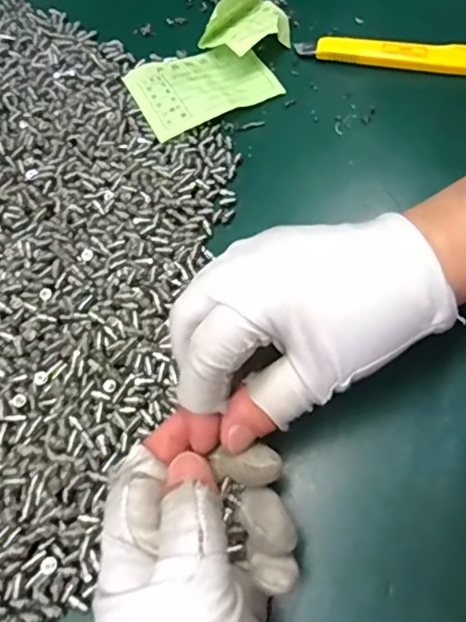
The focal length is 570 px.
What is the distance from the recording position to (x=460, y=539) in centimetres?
26.6

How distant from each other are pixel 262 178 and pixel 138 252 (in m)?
0.089

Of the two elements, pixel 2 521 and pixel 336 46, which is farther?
pixel 336 46

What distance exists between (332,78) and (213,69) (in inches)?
3.27

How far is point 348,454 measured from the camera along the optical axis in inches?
11.17

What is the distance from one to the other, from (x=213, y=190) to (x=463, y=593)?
0.786ft

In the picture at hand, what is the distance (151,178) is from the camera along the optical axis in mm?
346

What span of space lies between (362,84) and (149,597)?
0.307m

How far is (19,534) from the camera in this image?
0.940 feet

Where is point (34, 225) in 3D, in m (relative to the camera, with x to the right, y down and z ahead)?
(-0.114, -0.052, 0.344)

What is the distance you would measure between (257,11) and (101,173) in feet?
0.545

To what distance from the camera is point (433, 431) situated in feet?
0.934

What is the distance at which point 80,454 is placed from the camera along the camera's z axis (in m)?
0.298

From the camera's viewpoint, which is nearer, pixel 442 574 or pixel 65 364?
pixel 442 574

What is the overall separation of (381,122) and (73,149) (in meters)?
0.200

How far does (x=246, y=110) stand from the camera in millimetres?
362

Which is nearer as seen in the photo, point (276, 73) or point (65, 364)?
point (65, 364)

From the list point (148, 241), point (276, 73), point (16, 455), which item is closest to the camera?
point (16, 455)

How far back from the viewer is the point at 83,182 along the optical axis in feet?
1.156

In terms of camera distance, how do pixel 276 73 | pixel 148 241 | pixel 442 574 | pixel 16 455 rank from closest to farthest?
pixel 442 574 → pixel 16 455 → pixel 148 241 → pixel 276 73

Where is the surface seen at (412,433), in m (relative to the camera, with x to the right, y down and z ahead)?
(0.088, 0.058, 0.285)

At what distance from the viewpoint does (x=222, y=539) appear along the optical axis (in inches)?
8.92

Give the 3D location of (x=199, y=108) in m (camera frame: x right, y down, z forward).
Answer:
(-0.022, -0.132, 0.357)
